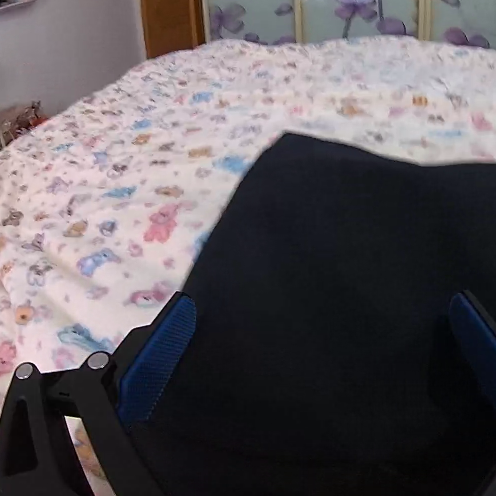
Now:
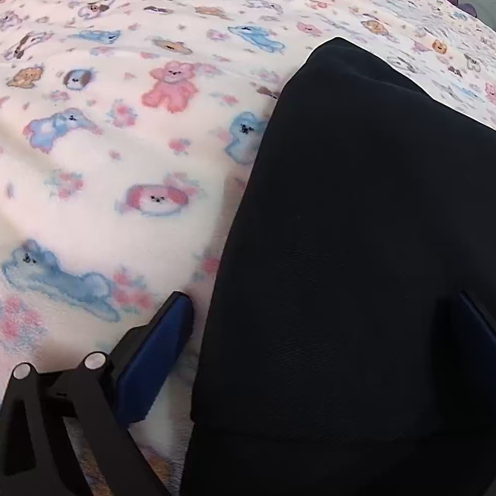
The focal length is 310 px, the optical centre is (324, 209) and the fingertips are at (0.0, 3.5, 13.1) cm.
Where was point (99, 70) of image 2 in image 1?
[119, 221]
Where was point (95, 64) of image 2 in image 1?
[117, 217]
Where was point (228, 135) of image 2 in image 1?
[193, 250]
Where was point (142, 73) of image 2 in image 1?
[144, 219]
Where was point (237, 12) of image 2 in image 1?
[222, 145]
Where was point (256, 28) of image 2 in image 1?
[234, 156]
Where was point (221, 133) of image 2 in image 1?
[189, 250]
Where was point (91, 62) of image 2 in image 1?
[114, 215]
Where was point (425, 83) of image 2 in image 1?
[390, 146]
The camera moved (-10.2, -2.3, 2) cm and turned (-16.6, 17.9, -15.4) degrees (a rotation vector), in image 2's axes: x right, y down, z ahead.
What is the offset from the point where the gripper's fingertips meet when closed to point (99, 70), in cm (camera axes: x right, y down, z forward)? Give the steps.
Match in image 1: (119, 221)
Lens distortion: large, but it has little effect on this depth
Without the rotation = (119, 221) rotated by (16.6, -17.9, 15.4) degrees = (-67, 20)
Disparity in x = -67 − 99 = -166 px
Pixels from centre = -67 − 324 = -391 px
Depth = (focal length × move right − pixels from centre × move ahead) / disparity = (310 × (-10.2) − (-391) × 2) / (-166) = (-3162 − (-782)) / (-166) = -2380 / (-166) = 14.3 cm
Right of the camera ≈ -14.3 cm
Down from the camera ≈ -8.9 cm
Offset = (right, down, depth) − fingertips = (-14.3, -8.9, 14.3) − (0.0, 3.5, 13.1) = (-14.3, -12.4, 1.2) cm
Between the fingers? no
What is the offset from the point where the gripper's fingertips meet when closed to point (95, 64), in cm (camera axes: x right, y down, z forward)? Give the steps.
Match in image 1: (117, 217)
Lens distortion: large, but it has little effect on this depth
Without the rotation = (117, 217) rotated by (16.6, -17.9, 15.4) degrees = (-71, 13)
Disparity in x = -71 − 95 = -166 px
Pixels from centre = -71 − 324 = -395 px
Depth = (focal length × move right − pixels from centre × move ahead) / disparity = (310 × (-10.2) − (-395) × 2) / (-166) = (-3162 − (-790)) / (-166) = -2372 / (-166) = 14.3 cm
Right of the camera ≈ -14.9 cm
Down from the camera ≈ -9.5 cm
Offset = (right, down, depth) − fingertips = (-14.9, -9.5, 14.3) − (0.0, 3.5, 13.1) = (-14.9, -13.0, 1.2) cm
Between the fingers? no
